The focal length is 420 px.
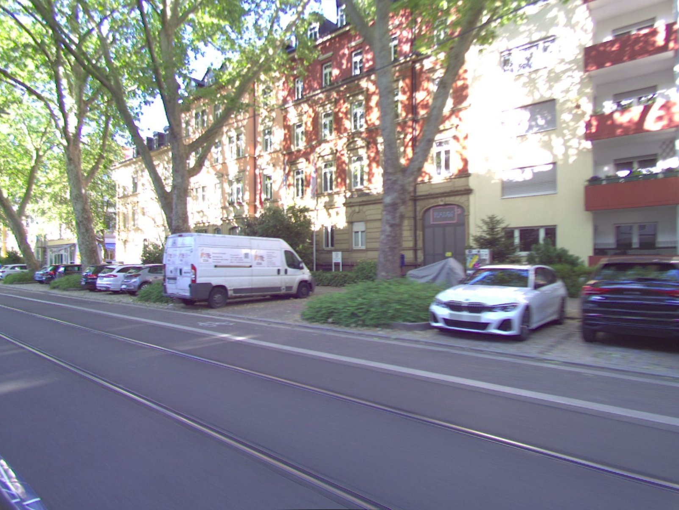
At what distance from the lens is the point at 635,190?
16.2 m

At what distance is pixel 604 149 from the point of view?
731 inches

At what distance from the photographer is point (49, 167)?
44.9 metres

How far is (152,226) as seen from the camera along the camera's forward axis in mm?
43400

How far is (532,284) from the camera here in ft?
29.0

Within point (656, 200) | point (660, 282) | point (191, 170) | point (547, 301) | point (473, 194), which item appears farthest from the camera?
point (473, 194)

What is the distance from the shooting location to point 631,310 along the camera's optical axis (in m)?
7.12

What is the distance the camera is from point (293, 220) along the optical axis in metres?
25.2

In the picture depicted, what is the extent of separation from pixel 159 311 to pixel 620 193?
57.7ft

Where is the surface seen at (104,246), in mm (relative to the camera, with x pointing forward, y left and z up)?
(50726, 28464, 964)

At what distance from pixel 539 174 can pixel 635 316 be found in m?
13.7

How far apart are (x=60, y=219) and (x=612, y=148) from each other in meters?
48.1

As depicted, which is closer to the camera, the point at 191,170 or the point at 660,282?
the point at 660,282

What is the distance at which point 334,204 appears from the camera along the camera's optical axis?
26587mm

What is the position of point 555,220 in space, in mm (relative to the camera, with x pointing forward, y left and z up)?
(18757, -9465, 1463)

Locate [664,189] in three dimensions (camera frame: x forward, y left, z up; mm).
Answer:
(15669, -11892, 2314)

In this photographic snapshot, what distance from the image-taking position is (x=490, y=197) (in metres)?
20.6

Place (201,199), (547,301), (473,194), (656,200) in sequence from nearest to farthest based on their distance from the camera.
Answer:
(547,301) < (656,200) < (473,194) < (201,199)

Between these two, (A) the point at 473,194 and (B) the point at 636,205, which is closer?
(B) the point at 636,205

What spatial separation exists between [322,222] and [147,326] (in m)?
18.1

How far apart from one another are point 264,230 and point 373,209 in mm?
6438

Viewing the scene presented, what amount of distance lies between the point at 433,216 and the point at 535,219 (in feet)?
17.1

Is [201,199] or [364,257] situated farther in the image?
[201,199]
